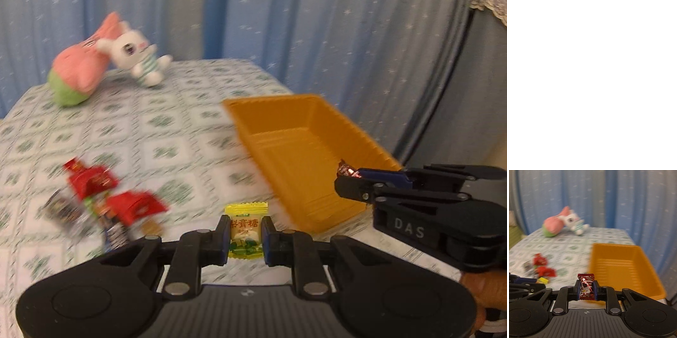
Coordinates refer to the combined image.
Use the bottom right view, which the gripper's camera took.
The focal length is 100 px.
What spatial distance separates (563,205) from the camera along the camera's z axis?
0.903 metres

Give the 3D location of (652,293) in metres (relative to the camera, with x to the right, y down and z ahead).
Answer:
(0.176, 0.112, 0.228)

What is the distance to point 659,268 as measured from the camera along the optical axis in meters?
0.842

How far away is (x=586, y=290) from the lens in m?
0.119

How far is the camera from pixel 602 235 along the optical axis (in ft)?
2.065

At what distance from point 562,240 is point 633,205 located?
60.8 centimetres

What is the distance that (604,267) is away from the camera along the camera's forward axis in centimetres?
36.7

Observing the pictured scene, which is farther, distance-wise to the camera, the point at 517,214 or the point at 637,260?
the point at 517,214

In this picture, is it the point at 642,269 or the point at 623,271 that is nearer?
the point at 642,269

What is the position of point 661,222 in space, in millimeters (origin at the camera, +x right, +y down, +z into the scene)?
(573, -268, 627)

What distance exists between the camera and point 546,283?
28.3 centimetres

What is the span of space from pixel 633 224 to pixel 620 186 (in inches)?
13.56

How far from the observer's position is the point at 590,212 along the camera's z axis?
0.828m

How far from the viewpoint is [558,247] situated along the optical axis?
0.492 meters

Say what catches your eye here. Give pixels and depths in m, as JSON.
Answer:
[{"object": "dark red wrapped candy", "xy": [587, 286], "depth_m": 0.122}]

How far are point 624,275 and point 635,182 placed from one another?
0.723m

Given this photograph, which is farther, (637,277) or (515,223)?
(515,223)

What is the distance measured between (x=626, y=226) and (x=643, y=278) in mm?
598
